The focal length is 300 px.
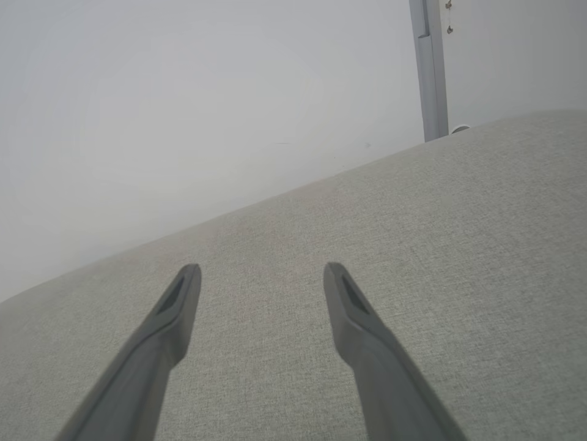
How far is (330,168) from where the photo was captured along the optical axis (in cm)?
61.2

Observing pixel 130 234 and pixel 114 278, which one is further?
pixel 130 234

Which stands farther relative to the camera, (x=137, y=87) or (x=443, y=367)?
(x=137, y=87)

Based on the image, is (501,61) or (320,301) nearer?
(320,301)

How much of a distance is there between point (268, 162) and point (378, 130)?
21.1 cm

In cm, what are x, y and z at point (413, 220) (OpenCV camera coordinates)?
(11.3, 0.0, 30.5)

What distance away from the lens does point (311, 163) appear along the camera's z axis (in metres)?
0.60

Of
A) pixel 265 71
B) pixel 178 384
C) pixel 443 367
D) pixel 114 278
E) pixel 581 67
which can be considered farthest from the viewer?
pixel 581 67

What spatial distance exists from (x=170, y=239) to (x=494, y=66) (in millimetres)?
662

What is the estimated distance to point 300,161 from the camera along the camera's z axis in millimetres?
597

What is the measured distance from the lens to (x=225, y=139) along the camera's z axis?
0.56 meters

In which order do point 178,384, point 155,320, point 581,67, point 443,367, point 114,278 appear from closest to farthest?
point 155,320 < point 443,367 < point 178,384 < point 114,278 < point 581,67

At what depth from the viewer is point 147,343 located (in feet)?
0.23

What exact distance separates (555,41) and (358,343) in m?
0.77

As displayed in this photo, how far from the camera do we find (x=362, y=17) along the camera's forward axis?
1.593 feet

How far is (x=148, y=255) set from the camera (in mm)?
432

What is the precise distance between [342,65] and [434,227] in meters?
0.35

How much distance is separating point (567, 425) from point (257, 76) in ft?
1.74

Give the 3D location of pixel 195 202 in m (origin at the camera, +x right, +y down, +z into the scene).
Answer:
(-0.205, -0.037, 0.618)

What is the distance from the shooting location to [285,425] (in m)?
0.20

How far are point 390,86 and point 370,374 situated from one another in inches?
22.09

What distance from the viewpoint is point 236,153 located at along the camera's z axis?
1.883 ft

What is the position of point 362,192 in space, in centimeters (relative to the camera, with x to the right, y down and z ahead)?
(8.0, -3.3, 37.1)
